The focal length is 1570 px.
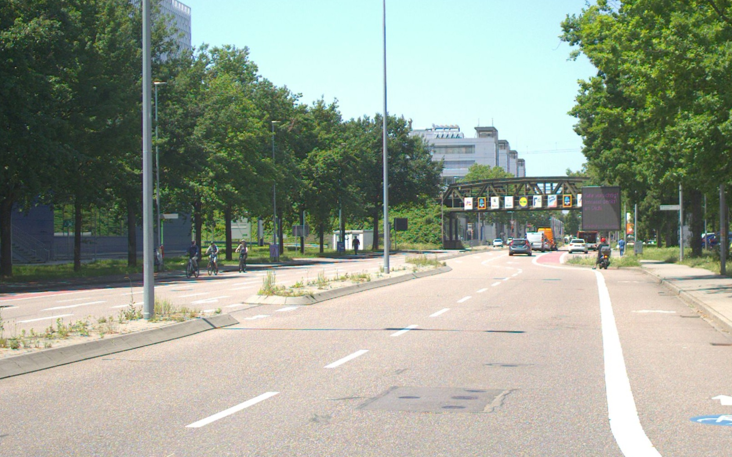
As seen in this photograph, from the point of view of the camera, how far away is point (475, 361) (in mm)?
19933

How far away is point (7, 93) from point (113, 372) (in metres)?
45.7

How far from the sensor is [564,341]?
24.0 meters

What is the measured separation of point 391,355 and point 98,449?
9.72 m

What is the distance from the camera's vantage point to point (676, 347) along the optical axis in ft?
74.7

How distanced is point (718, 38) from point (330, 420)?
82.8 feet

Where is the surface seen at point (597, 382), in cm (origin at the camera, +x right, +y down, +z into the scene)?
(254, 168, 1719)

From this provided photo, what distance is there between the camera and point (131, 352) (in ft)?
66.7

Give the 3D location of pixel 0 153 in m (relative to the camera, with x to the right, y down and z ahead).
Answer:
(-14.84, -3.03, 63.87)

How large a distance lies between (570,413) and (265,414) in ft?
9.04

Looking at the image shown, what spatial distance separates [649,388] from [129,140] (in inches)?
2257

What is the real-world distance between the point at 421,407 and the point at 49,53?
51.3 m

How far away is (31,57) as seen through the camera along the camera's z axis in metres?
61.1

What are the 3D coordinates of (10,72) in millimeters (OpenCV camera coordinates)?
(-13766, -6007, 60916)

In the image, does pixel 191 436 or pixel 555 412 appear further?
pixel 555 412

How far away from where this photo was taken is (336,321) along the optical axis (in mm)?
28008

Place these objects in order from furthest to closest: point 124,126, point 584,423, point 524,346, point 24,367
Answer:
point 124,126, point 524,346, point 24,367, point 584,423

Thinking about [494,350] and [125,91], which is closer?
[494,350]

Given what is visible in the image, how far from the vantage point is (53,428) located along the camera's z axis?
12.3 m

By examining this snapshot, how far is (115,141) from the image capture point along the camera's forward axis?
237 feet

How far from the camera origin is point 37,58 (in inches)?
2404

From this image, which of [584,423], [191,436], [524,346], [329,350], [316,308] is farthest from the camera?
[316,308]

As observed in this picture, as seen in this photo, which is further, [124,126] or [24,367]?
[124,126]
